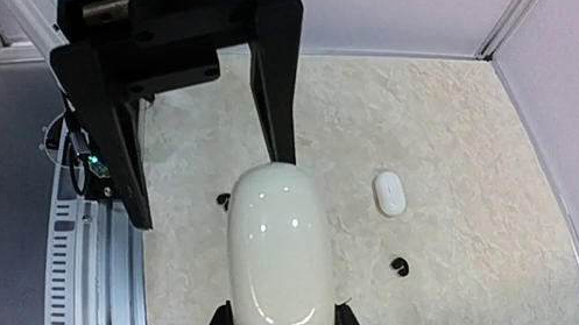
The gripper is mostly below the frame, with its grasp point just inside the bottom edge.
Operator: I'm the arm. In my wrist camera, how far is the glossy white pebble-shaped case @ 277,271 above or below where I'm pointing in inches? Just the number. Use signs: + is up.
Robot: 1.1
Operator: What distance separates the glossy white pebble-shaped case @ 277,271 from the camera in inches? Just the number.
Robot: 2.9
